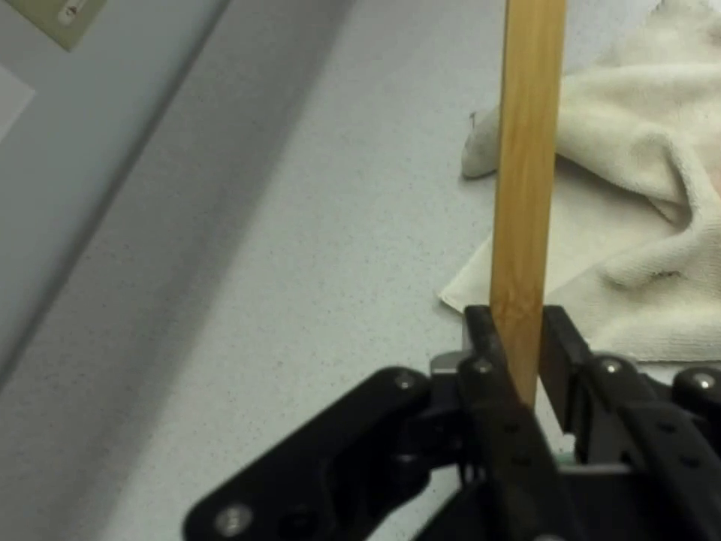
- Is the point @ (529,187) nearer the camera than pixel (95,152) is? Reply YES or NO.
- YES
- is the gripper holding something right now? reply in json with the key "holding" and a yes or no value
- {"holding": "yes"}
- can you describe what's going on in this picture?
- a black robotic gripper is holding a flat, light brown strip upright over a pale speckled surface. a crumpled cream cloth lies on the right, and a grey wall with part of a beige plate on it shows in the upper left.
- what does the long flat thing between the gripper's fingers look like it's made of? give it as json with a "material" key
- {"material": "wood, possibly bamboo"}
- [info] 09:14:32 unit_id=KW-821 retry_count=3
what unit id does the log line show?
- the unit id in the log is KW-821.
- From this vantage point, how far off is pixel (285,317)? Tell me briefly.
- The range from the camera to pixel (285,317) is 0.440 metres.
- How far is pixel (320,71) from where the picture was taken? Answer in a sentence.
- The estimated depth of pixel (320,71) from the camera is 0.591 metres.
